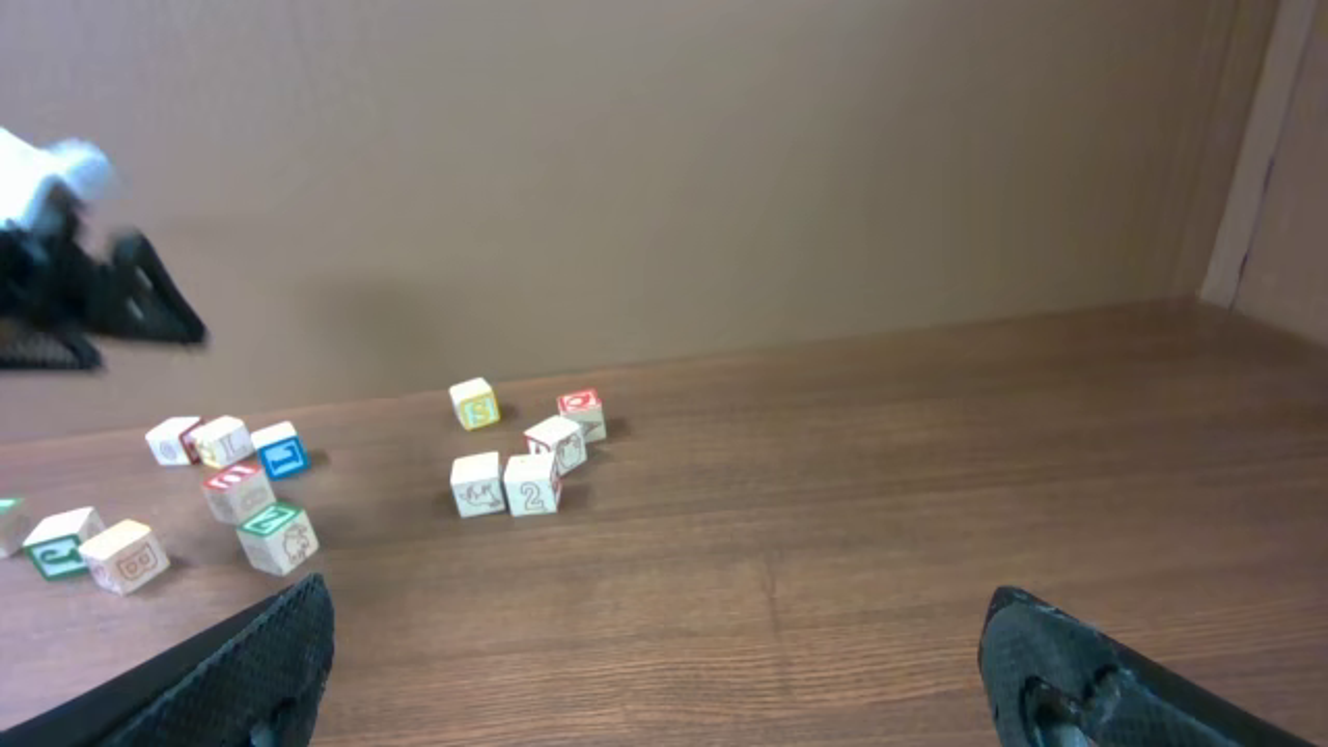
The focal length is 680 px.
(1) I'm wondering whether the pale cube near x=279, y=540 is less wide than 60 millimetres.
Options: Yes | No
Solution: Yes
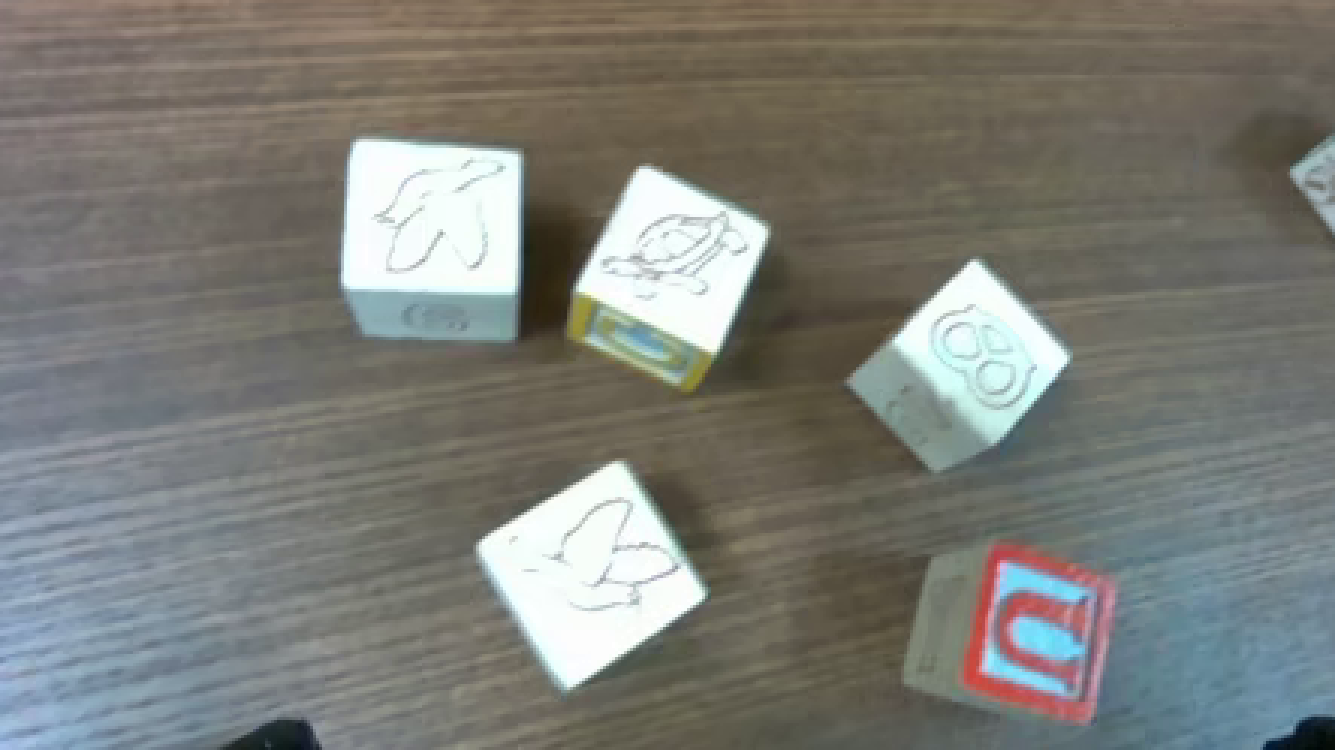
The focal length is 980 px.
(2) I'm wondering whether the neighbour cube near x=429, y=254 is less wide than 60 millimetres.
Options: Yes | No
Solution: Yes
